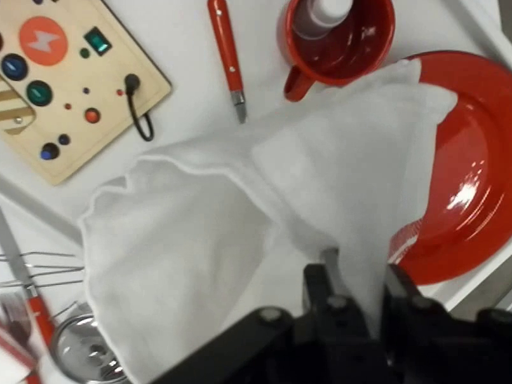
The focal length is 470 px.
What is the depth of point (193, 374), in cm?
9.8
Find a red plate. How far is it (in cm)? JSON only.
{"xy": [489, 156], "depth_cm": 51.2}
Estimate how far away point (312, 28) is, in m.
0.417
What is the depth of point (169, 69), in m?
0.452
